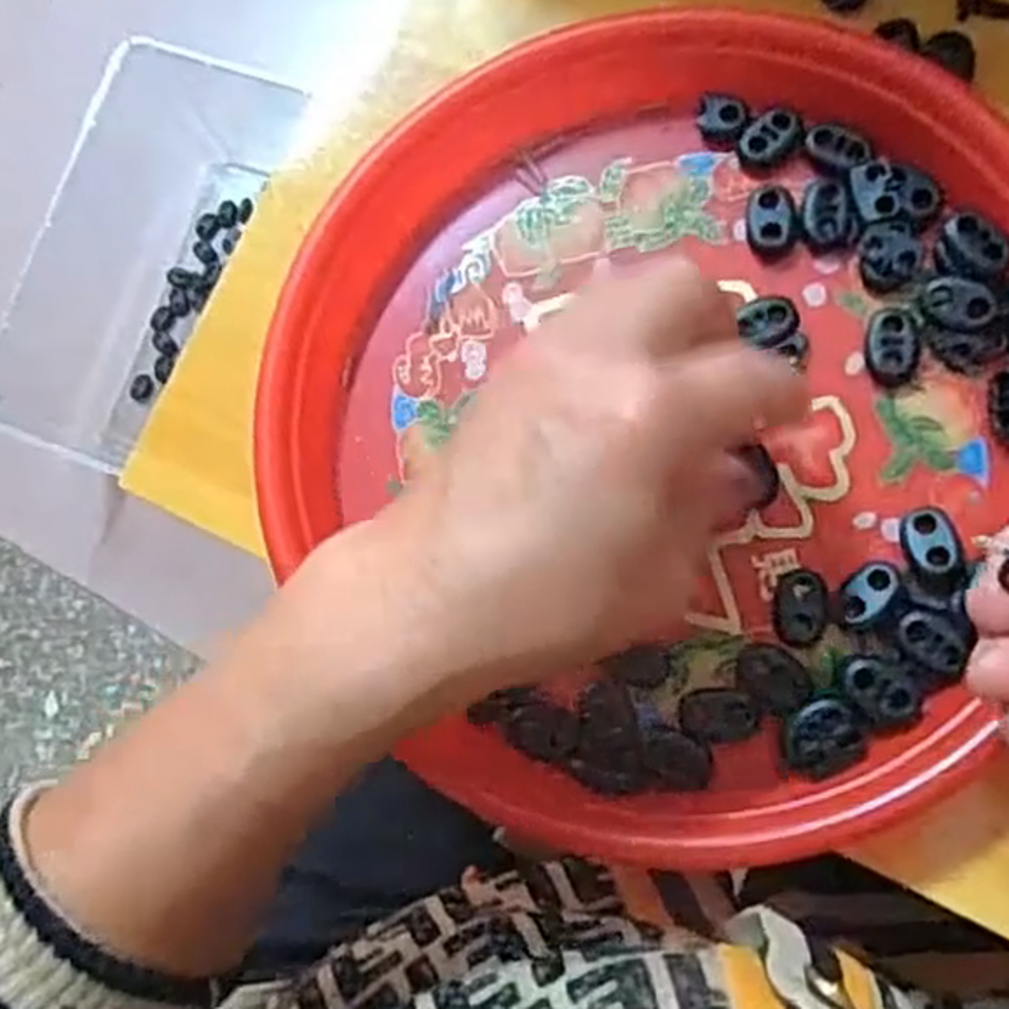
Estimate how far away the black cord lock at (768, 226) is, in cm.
34.1
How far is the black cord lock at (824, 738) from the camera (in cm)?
30.8
